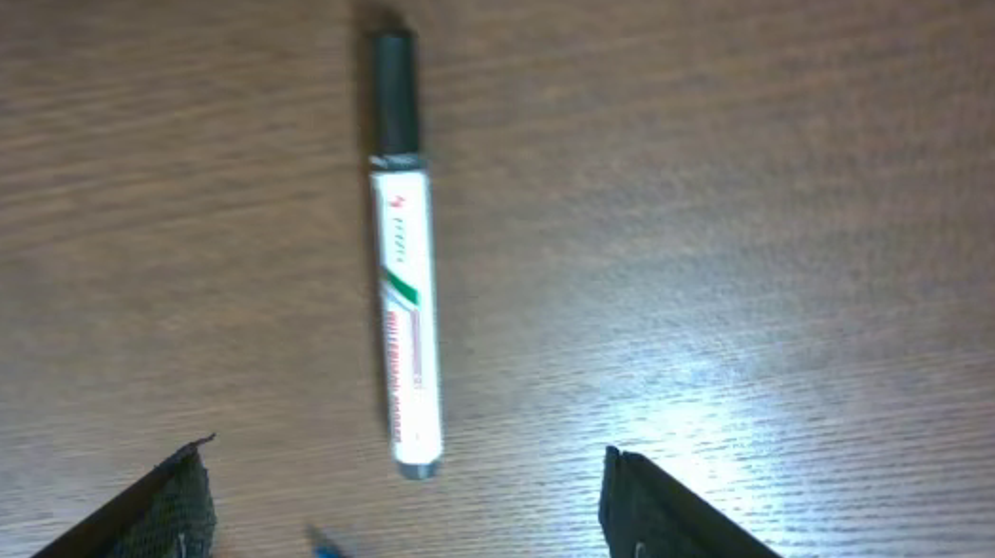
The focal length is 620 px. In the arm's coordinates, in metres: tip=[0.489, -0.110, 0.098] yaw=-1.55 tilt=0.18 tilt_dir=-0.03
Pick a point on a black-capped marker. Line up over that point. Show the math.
Black-capped marker: pixel (403, 259)
Where the gripper would land: (411, 299)
Error right in the picture ≈ -0.002 m
Error up in the picture ≈ 0.012 m
Picture right, in the arm's axes = (cos(yaw), sin(yaw)) = (cos(-1.55), sin(-1.55)) = (0.021, -1.000)
Picture up, in the arm's axes = (-sin(yaw), cos(yaw)) = (1.000, 0.021)
Move = error right × picture right + error up × picture up = -0.002 × (0.021, -1.000) + 0.012 × (1.000, 0.021) = (0.012, 0.002) m
New position = tip + move = (0.489, -0.110) + (0.012, 0.002) = (0.501, -0.108) m
Distance to move = √(0.012² + 0.002²) = 0.012 m
Lined up to begin with (within 0.02 m)? 0.012 < 0.02, so yes
